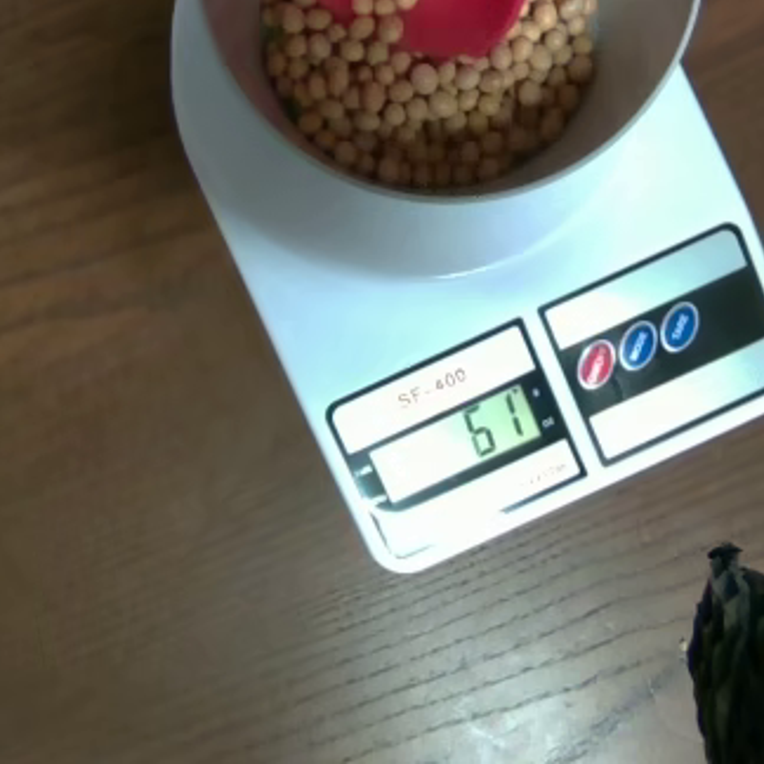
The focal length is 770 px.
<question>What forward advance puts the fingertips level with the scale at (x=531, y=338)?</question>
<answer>14.5 centimetres</answer>
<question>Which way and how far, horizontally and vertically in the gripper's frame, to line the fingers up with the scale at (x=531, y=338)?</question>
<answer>6.0 centimetres to the right, then 3.3 centimetres down</answer>
